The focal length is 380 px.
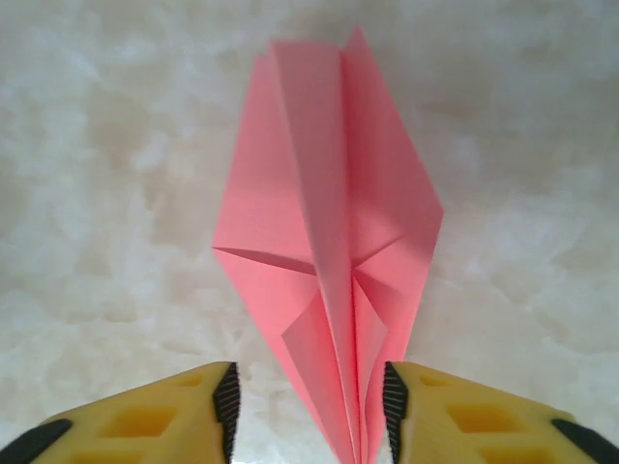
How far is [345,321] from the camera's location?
0.146 m

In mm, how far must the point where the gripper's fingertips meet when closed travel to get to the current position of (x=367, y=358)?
61

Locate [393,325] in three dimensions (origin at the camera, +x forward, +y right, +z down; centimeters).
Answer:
(15.8, 3.5, 3.7)

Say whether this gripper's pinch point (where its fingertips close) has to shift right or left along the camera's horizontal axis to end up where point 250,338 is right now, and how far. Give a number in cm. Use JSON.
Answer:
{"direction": "left", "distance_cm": 3.0}

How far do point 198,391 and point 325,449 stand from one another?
134 mm

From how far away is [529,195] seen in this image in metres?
0.168

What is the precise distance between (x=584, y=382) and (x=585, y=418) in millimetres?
15

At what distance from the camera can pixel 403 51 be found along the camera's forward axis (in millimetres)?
178

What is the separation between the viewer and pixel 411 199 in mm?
164

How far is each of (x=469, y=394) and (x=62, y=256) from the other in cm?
21.8

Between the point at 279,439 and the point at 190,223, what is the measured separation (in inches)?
4.60

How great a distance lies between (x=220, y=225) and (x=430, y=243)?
0.102 m

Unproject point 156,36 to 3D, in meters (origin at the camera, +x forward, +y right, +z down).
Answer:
(0.200, -0.082, -0.106)

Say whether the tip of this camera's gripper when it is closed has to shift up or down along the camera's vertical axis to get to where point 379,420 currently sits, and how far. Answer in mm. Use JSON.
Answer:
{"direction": "down", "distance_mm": 44}

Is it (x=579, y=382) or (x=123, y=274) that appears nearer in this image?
(x=579, y=382)

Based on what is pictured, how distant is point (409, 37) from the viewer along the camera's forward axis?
0.583ft

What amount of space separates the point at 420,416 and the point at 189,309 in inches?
5.90

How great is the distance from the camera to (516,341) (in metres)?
0.168

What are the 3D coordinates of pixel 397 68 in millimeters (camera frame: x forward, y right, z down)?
(178, 42, -79)

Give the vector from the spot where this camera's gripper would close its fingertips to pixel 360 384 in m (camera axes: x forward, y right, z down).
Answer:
(0.061, 0.020, 0.025)

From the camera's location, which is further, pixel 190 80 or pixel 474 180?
pixel 190 80

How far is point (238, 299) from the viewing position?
19.1 centimetres

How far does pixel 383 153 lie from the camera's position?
0.167 metres

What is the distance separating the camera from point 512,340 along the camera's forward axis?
169 millimetres

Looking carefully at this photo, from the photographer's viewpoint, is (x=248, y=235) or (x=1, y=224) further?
(x=1, y=224)
